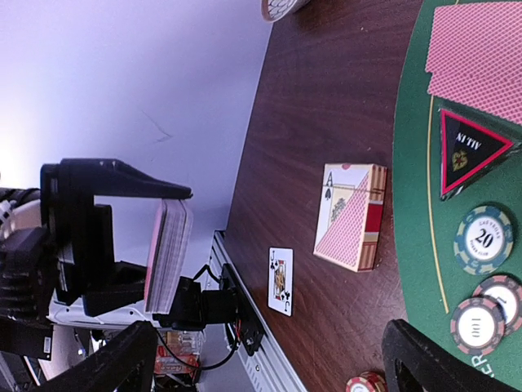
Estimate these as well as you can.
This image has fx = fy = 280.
### Compute the lateral displacement of the red triangle from the center of the fingertips.
133 millimeters to the right

### State the distance between the gripper fingertips and the card @ [280, 257].
281 millimeters

### Seen from my wrist camera, is the red triangle above or below my line, and how far?
60 millimeters up

### how far forward must the claw go to be level with the red triangle
72 millimeters

